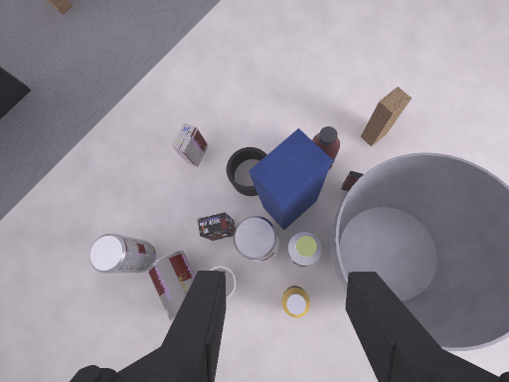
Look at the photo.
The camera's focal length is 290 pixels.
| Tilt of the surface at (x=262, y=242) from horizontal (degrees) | 0° |
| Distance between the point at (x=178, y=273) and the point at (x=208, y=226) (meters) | 0.101 m |
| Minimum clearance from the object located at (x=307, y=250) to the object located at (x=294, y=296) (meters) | 0.037 m |
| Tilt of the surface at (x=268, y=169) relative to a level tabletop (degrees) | 0° |
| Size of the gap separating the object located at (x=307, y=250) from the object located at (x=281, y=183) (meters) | 0.029 m |
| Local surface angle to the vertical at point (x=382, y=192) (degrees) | 15° |
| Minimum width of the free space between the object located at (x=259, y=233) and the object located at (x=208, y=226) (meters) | 0.015 m |
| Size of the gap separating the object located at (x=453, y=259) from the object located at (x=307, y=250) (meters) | 0.013 m |
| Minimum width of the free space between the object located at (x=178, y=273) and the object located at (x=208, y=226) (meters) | 0.053 m |
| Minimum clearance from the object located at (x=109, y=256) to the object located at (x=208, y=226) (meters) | 0.121 m |
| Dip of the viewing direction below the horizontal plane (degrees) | 73° |
